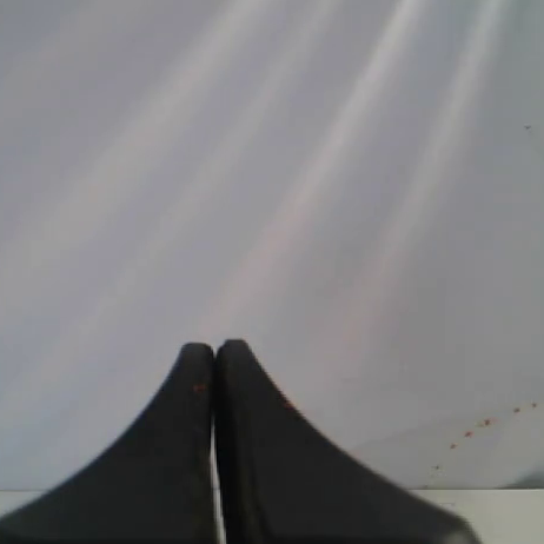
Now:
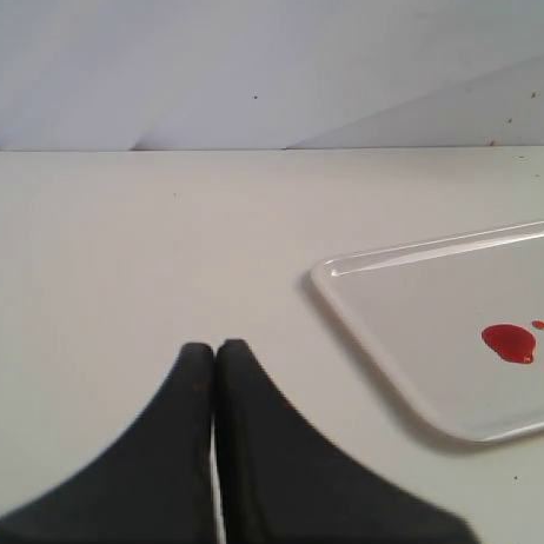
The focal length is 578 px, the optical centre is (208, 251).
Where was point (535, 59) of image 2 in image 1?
[448, 417]
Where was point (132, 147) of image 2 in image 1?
hidden
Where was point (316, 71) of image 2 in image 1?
hidden
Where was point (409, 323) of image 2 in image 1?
out of view
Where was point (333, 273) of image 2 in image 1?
out of view
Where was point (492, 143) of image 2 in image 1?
[425, 486]
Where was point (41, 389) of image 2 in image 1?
out of view
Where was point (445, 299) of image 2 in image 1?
out of view
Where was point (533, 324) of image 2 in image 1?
out of view
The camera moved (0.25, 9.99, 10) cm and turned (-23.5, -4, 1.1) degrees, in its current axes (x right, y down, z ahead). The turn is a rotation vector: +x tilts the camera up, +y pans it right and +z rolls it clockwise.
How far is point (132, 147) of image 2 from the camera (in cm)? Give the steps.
In image 1: hidden, so can't triangulate
Depth by eye ≈ 67.3 cm
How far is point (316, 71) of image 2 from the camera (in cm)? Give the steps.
In image 1: hidden, so can't triangulate
Depth by eye ≈ 61.8 cm
